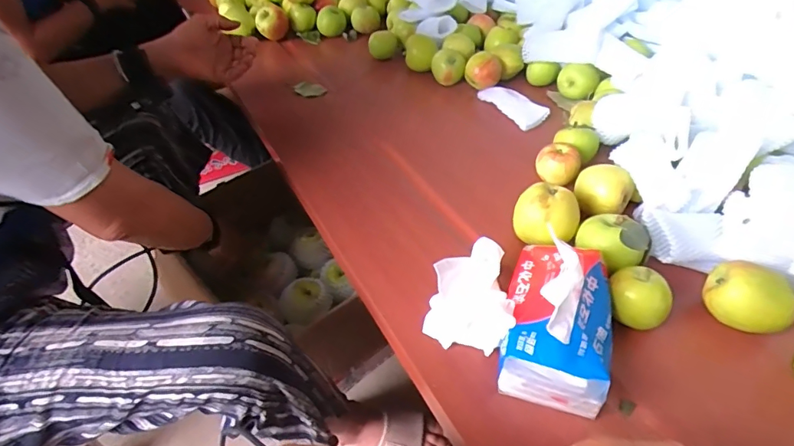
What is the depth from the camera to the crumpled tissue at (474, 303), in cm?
47.8
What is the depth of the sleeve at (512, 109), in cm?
78.0
